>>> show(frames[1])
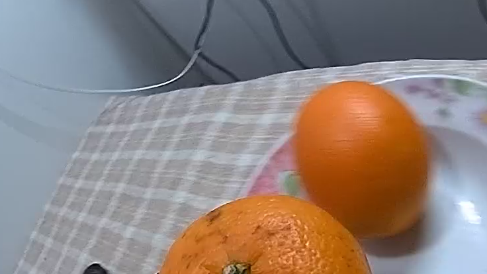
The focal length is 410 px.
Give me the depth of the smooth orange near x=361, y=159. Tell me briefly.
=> I'd say 163 mm.
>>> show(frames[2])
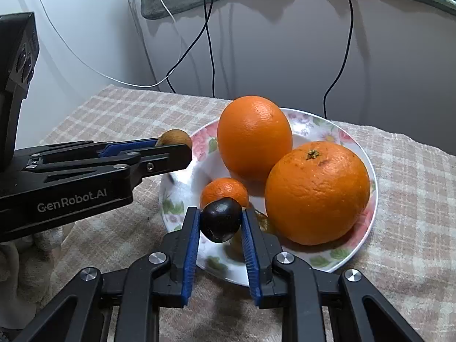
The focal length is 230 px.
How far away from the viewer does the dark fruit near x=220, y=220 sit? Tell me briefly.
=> Roughly 110 mm from the viewpoint.
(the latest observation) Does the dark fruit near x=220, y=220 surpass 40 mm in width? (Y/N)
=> N.
